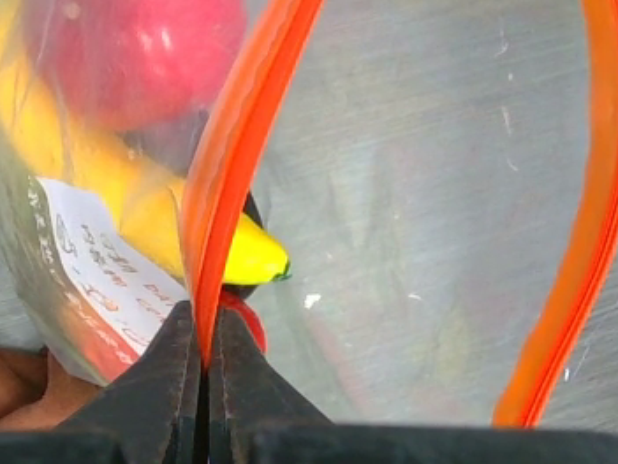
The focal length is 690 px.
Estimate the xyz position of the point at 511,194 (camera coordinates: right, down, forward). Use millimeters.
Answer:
(119, -22, 430)

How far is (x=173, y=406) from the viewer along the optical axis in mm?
88

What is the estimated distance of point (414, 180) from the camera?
40.7 centimetres

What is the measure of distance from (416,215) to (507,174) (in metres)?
0.062

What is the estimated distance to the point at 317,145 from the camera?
1.255 feet

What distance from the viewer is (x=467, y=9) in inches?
15.66

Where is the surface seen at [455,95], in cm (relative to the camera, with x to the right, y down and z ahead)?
(8.1, -7.7, 40.5)

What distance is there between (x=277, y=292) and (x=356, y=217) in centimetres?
6.2

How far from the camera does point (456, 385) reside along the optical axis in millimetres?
443

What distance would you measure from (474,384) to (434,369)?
0.102 ft

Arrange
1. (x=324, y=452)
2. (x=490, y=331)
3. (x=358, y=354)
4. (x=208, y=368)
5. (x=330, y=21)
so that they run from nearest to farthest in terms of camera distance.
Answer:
(x=324, y=452) → (x=208, y=368) → (x=330, y=21) → (x=358, y=354) → (x=490, y=331)

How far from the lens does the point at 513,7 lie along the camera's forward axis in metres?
0.407

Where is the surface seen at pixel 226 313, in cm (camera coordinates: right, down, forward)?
(-1.7, 1.6, 13.7)

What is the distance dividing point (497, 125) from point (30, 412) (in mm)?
301

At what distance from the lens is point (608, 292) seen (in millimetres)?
467

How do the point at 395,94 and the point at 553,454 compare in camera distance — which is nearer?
the point at 553,454

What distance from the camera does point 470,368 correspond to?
44.4 cm

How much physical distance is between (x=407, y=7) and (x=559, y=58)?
3.97 inches

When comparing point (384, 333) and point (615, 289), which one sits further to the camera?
point (615, 289)

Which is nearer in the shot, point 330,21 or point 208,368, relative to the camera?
point 208,368

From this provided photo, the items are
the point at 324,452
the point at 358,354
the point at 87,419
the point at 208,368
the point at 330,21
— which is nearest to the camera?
the point at 324,452

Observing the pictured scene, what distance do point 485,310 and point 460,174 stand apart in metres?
0.087

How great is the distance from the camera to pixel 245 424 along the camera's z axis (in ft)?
0.270
